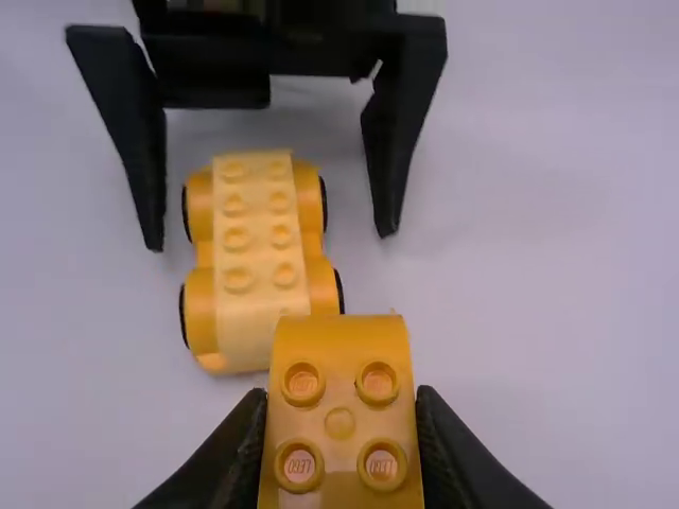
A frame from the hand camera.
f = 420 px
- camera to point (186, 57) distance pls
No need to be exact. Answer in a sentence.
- I'd say 177 millimetres.
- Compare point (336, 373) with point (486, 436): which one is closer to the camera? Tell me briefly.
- point (336, 373)
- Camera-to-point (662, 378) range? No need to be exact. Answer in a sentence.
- The depth is 186 millimetres.
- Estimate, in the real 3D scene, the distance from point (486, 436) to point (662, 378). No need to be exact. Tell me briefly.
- Approximately 91 millimetres.
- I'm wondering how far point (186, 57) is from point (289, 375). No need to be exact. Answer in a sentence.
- I get 151 millimetres.
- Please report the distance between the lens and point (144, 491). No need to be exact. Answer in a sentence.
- It's about 145 millimetres away.
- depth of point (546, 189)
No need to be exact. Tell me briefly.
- Close to 233 millimetres.
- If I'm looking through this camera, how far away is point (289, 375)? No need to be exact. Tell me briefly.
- 93 millimetres.
